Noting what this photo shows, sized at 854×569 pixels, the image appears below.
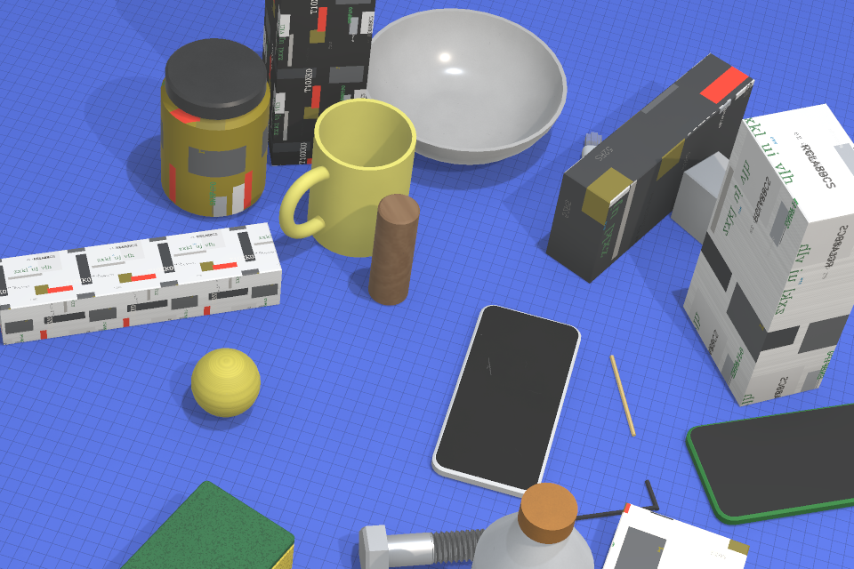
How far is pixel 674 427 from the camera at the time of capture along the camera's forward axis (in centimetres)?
125.6

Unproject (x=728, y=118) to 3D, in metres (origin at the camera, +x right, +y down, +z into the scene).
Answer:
(0.217, -0.120, 1.368)

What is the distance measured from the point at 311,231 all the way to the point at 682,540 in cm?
33.8

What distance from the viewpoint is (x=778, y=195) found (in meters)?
1.164

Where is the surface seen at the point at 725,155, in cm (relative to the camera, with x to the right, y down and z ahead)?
(22.2, -9.6, 141.3)

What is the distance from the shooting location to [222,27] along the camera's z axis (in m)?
1.469

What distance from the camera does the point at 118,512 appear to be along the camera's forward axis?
3.831 ft

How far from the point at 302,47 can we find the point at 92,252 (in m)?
0.200

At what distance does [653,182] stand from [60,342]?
16.48 inches

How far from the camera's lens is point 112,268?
1.248 meters

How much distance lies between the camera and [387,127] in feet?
4.320

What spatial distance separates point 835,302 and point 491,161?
280 mm

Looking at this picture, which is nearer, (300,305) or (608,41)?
(300,305)

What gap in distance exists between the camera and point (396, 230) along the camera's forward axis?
124.1 cm

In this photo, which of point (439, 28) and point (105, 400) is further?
point (439, 28)

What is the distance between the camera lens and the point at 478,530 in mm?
1161

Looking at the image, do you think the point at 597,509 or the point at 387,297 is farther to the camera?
the point at 387,297
